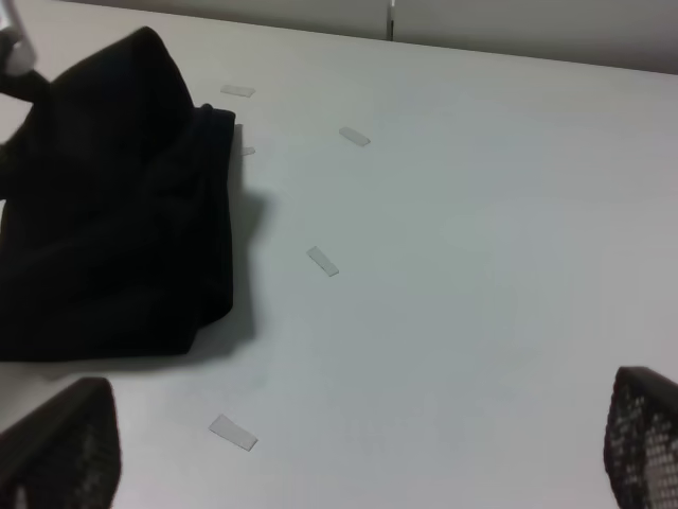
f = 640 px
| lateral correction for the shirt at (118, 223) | Left by 14 cm |
